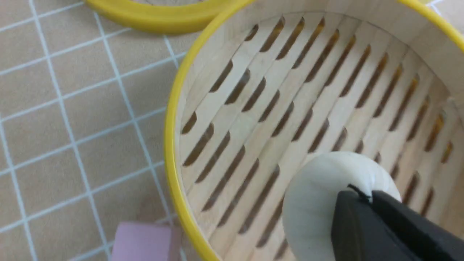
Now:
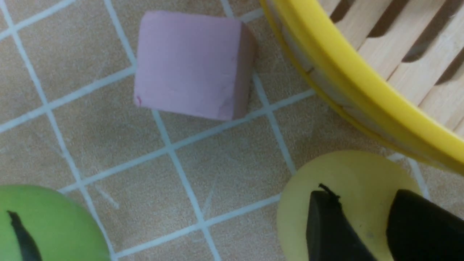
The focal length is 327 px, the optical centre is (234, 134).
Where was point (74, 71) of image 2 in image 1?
[63, 248]
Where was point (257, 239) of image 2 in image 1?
out of view
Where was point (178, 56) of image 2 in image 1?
[136, 248]
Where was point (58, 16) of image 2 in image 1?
[58, 212]
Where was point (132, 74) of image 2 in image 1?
[103, 250]
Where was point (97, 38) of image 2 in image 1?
[82, 227]
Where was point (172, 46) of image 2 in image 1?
[133, 242]
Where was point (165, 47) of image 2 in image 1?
[129, 243]
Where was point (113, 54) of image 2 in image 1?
[92, 237]
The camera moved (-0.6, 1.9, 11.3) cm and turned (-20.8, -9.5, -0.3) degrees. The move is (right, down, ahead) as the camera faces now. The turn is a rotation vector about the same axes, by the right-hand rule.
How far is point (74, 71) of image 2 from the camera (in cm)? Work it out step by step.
Match in image 1: (63, 248)
Lens distortion: small
Without the rotation = (63, 248) rotated by (20.8, 9.5, 0.3) degrees = (134, 121)
Shift in x = 134 - 74 = 60 px
Pixels from centre = 134 - 234 = -100 px
Depth = (focal length · move right - pixels from centre · move ahead) / shift = (327 · (-0.6) - (-100) · 11.3) / 60 = (-196.2 - (-1130)) / 60 = 933.8 / 60 = 15.6 cm
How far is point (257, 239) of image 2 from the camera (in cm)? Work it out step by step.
Match in image 1: out of view, so can't triangulate
Depth by eye ≈ 15.0 cm
